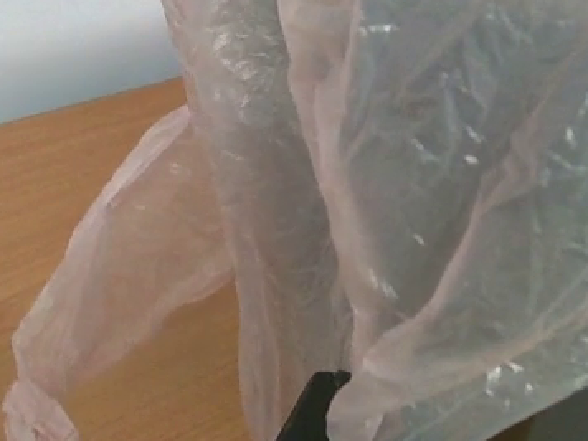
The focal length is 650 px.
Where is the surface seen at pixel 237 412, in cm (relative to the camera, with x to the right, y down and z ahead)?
(-2.6, 8.9, 31.1)

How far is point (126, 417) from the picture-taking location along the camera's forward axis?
310mm

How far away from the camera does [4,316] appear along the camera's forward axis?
35.7 cm

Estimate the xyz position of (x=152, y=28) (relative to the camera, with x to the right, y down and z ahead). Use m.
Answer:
(-0.119, -0.163, 0.549)

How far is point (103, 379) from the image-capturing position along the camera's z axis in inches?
12.80

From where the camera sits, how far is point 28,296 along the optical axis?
14.49 inches

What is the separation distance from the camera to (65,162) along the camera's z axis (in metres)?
0.462

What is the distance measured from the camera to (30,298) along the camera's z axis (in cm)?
36.7

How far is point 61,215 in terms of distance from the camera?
0.419 meters

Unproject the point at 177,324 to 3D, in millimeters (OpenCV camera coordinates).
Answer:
(-61, 54, 350)

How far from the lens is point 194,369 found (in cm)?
32.9

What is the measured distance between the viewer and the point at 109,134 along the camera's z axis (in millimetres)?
487
